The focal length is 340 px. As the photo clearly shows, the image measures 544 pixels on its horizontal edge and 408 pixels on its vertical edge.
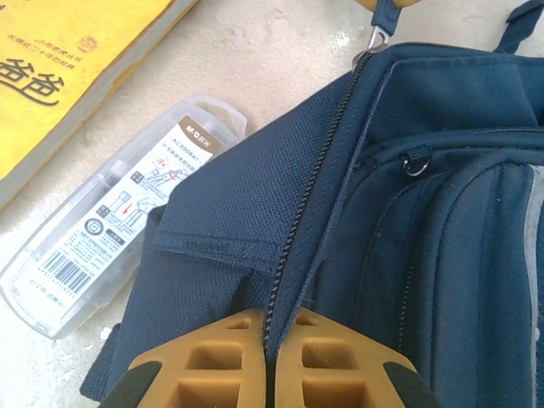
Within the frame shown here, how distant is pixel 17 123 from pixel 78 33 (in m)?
0.056

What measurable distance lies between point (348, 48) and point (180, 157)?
0.138m

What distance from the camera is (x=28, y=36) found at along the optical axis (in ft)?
0.550

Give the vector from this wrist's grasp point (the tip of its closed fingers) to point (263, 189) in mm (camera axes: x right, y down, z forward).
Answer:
(-3, -38, 5)

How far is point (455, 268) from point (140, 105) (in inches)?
6.87

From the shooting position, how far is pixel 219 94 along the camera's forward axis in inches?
7.84

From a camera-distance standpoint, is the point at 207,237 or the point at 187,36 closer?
the point at 207,237

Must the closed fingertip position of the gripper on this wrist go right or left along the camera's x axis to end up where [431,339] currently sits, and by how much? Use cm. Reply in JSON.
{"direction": "right", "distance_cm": 5.7}

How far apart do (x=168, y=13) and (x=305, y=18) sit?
0.293 feet

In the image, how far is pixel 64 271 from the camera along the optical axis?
5.92 inches

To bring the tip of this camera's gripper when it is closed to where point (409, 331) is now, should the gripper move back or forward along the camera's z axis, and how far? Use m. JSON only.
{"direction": "forward", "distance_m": 0.030}

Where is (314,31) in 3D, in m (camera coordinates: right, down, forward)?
(0.030, -0.113, 0.221)

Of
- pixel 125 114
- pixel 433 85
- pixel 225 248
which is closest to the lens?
pixel 225 248

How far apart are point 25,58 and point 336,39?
0.590 ft

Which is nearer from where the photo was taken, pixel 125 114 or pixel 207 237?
pixel 207 237

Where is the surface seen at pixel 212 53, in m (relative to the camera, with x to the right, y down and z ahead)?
(-0.035, -0.090, 0.203)

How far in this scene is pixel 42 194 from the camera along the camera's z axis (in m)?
0.170

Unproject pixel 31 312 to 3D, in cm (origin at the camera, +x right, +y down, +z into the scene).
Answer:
(-10.4, 4.8, 14.5)

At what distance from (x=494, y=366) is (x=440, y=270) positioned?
37 mm

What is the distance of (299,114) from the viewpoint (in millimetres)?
105

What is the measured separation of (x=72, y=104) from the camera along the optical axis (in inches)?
6.42

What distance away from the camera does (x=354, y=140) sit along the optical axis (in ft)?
0.311

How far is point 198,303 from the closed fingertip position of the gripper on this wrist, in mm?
23

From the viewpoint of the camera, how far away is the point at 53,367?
157mm

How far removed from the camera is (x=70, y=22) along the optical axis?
0.565 ft

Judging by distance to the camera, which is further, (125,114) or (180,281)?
(125,114)

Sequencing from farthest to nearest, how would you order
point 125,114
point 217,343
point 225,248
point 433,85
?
point 125,114 → point 433,85 → point 225,248 → point 217,343
